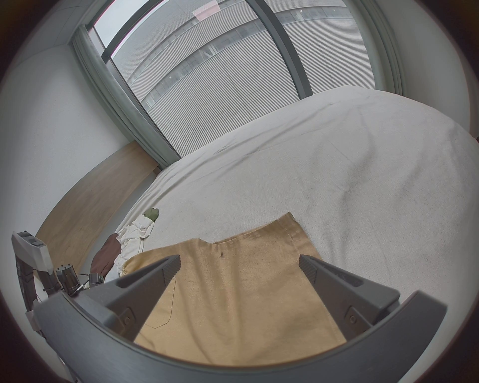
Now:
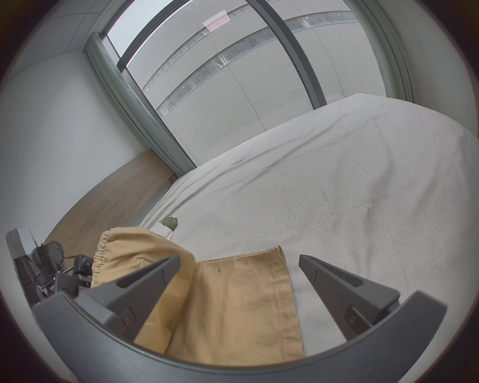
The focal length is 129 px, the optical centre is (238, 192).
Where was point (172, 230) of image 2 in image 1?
[153, 220]
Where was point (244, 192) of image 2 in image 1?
[222, 180]
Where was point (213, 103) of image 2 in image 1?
[197, 92]
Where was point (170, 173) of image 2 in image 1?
[154, 165]
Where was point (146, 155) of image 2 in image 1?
[130, 147]
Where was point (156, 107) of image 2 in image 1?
[142, 98]
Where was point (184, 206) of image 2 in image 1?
[166, 196]
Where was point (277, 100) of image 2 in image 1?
[263, 90]
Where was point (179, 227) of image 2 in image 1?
[160, 217]
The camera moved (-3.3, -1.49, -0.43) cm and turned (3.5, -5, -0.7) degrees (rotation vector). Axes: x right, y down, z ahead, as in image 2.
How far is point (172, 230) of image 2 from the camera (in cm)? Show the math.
Match in image 1: (153, 220)
Lens distortion: too large to triangulate
Estimated depth ≈ 49.5 cm
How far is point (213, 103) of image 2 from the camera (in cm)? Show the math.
Match in image 1: (197, 92)
Lens distortion: too large to triangulate
Estimated depth ≈ 101.3 cm
